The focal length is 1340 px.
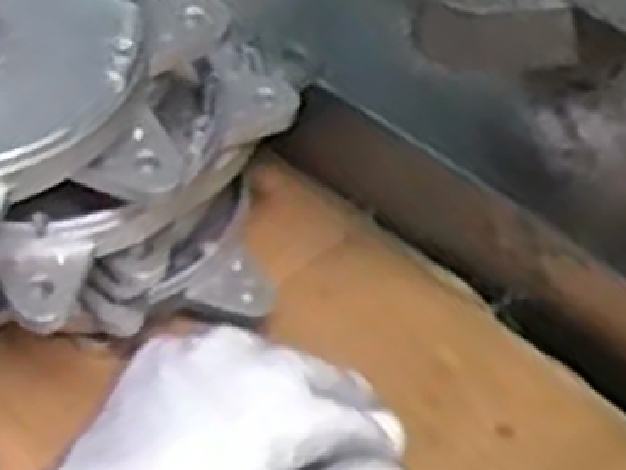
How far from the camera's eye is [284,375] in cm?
51.2

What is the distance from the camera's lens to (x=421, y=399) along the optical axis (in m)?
0.57

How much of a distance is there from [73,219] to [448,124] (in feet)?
0.69

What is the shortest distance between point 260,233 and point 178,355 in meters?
0.11

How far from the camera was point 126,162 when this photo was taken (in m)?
0.44

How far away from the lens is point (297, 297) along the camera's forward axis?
23.46 inches

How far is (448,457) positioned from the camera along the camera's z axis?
55.9 centimetres

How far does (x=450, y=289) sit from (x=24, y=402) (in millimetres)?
196

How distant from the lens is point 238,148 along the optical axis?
51.9cm

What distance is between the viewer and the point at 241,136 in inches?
20.14

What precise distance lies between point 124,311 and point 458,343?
0.15m

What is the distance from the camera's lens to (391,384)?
57.3 cm

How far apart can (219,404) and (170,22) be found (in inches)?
5.45

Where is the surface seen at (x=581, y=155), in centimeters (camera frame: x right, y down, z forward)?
(11.1, -3.4, 58.8)

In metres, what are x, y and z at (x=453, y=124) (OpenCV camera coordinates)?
(0.061, -0.049, 0.607)

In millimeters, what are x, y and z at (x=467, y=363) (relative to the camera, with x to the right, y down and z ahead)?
(63, 53, 587)

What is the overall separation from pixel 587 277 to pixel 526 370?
0.05 m

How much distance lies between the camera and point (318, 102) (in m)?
0.61
